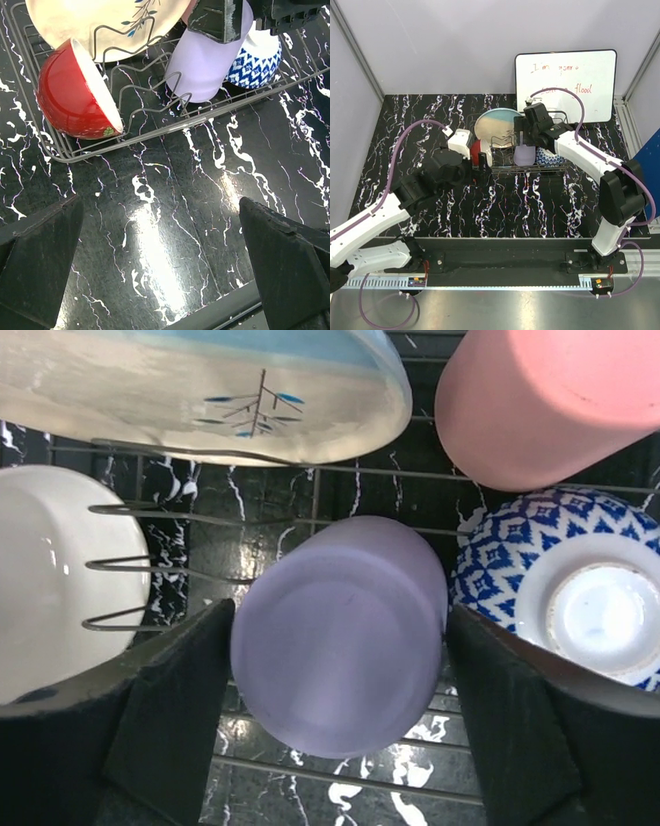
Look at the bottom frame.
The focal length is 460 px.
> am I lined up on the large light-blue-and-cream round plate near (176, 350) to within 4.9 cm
no
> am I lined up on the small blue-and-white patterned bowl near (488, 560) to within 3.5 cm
no
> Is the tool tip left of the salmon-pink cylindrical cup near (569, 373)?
yes
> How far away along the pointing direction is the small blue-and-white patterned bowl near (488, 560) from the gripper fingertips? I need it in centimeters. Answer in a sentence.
Projected onto the approach axis, the distance from the fingertips to the small blue-and-white patterned bowl near (488, 560) comes to 5.3 cm.
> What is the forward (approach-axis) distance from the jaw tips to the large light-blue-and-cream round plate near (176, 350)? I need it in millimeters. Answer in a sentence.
The large light-blue-and-cream round plate near (176, 350) lies ahead of the gripper tips, along the gripper axis, by 59 mm.
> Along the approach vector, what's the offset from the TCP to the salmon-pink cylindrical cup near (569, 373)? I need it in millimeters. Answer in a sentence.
Projected onto the approach axis, the distance from the fingertips to the salmon-pink cylindrical cup near (569, 373) comes to 25 mm.
